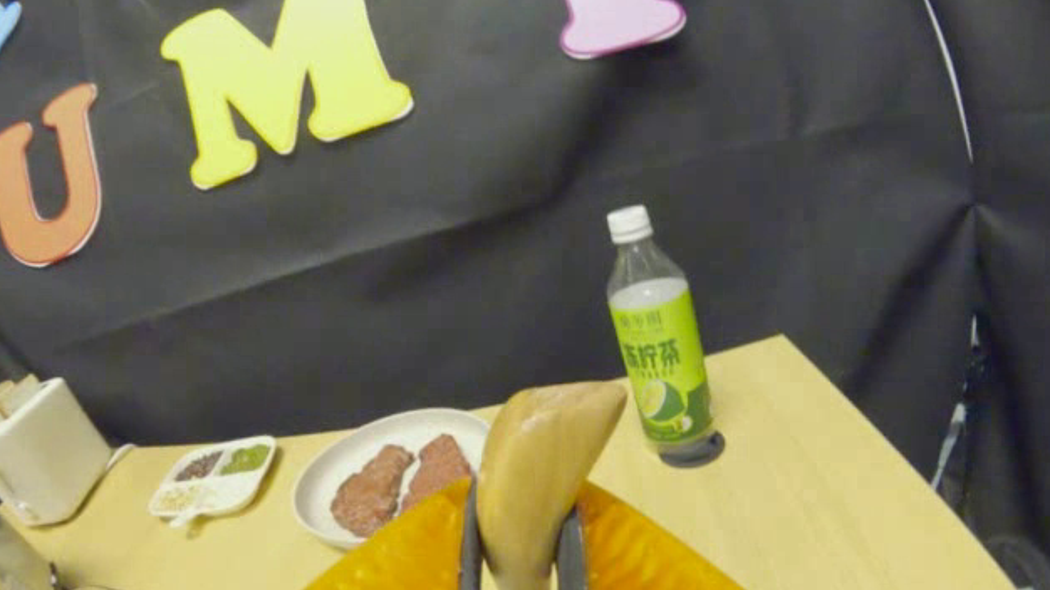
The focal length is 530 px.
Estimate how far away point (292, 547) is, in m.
0.389
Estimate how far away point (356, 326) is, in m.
0.745
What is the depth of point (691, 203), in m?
0.671
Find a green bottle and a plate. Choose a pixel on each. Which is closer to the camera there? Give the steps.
Green bottle: pixel (661, 346), depth ≈ 38.5 cm
Plate: pixel (324, 483), depth ≈ 47.0 cm
Compare the depths: 38.5 < 47.0
Closer: green bottle
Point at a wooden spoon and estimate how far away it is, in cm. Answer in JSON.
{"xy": [542, 463], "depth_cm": 11.0}
